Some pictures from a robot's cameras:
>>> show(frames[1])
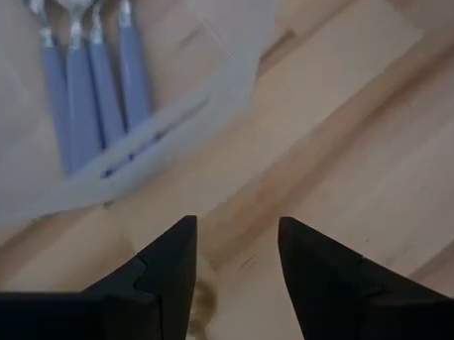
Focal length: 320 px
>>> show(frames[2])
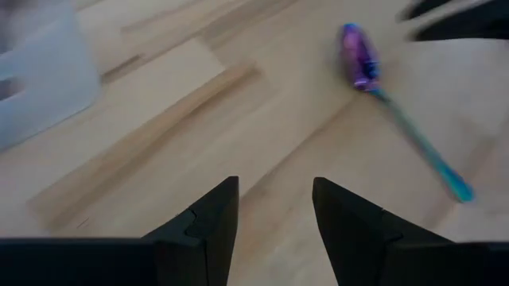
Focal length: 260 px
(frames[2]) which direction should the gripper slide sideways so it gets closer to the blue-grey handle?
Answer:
right
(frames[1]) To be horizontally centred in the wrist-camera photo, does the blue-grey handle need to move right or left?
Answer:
right
